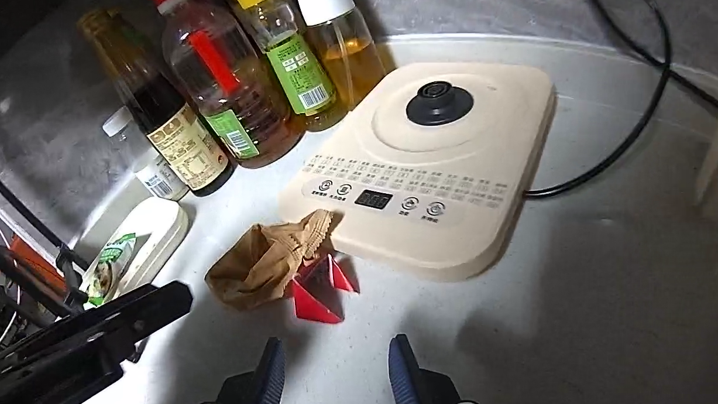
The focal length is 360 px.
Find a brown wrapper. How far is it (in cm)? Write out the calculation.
Pixel: (271, 266)
Edges: (223, 303), (321, 209)
Size in pixels = sqrt((321 - 223)^2 + (303 - 209)^2) = 136 px
True size ≈ 9.2 cm
Distance = focal length * true size / size in pixels = 360 * 9.2 / 136 = 24.4 cm
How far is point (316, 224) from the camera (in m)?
0.22
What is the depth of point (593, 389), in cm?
13.1
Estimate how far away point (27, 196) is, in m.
0.32
